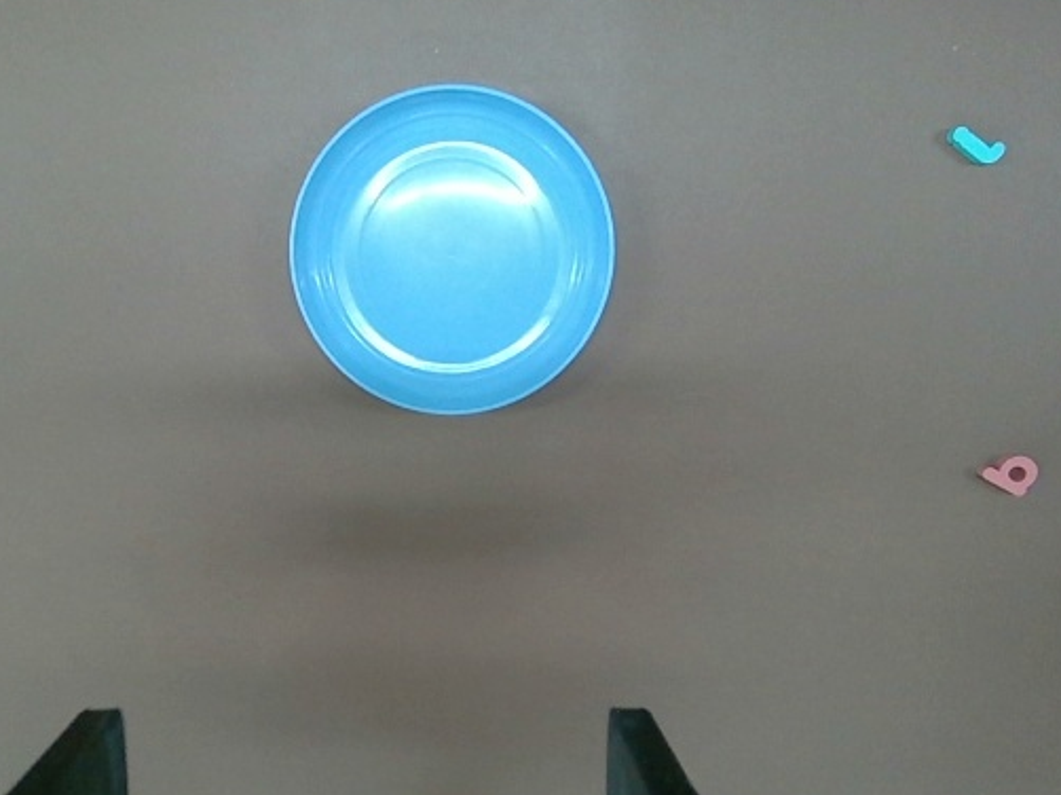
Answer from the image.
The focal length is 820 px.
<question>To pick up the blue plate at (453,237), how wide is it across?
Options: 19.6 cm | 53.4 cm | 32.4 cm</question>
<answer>19.6 cm</answer>
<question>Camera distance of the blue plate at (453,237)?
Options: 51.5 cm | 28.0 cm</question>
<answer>51.5 cm</answer>
